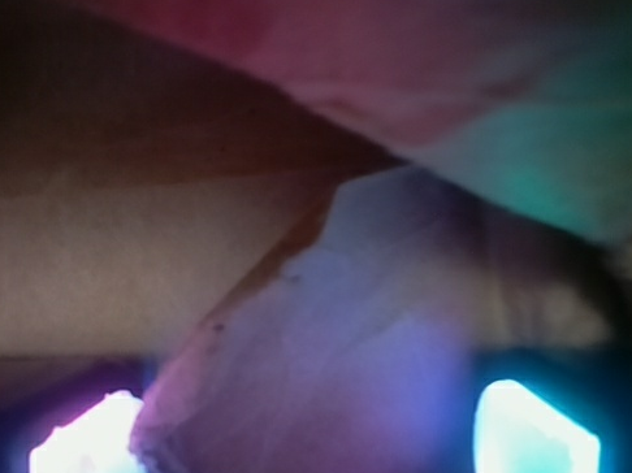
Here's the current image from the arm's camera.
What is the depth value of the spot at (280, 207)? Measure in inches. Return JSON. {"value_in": 3.1}
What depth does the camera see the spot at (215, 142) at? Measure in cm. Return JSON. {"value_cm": 7.7}
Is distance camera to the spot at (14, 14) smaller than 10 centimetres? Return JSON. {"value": true}
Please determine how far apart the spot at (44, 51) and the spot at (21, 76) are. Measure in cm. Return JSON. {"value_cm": 0.6}
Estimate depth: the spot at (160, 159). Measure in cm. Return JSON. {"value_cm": 7.5}
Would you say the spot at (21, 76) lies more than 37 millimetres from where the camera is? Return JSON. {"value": true}
